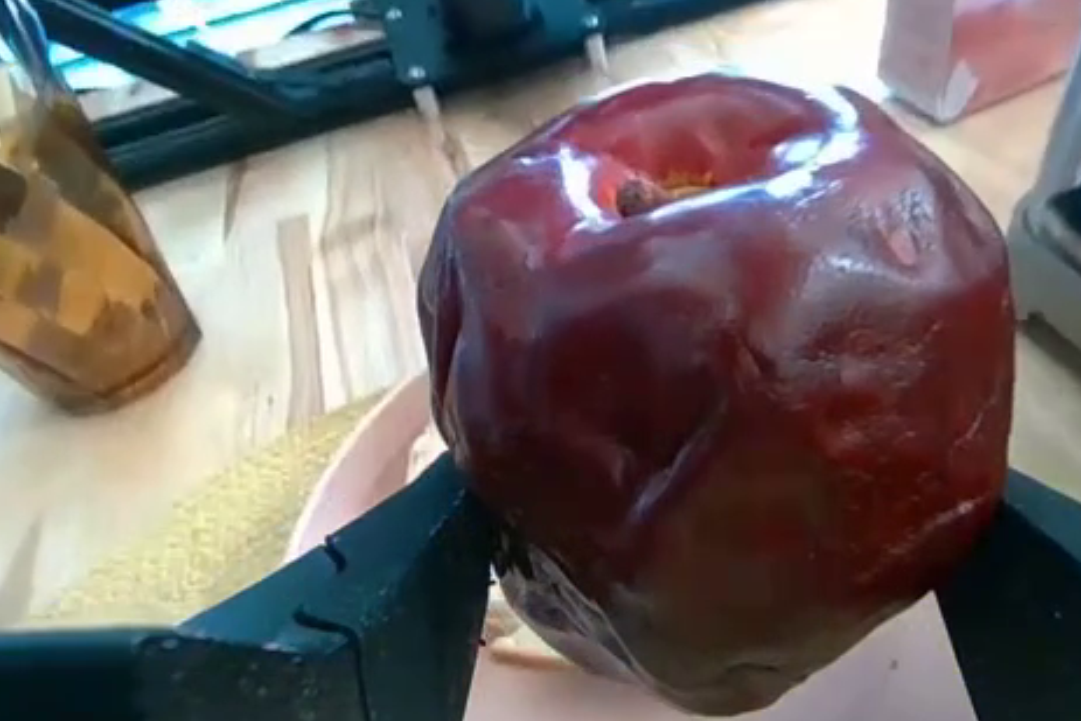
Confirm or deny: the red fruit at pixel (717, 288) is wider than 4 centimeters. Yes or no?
Yes
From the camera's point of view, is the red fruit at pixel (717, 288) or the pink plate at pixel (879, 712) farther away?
The pink plate
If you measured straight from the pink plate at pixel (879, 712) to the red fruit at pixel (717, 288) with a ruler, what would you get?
0.151 meters
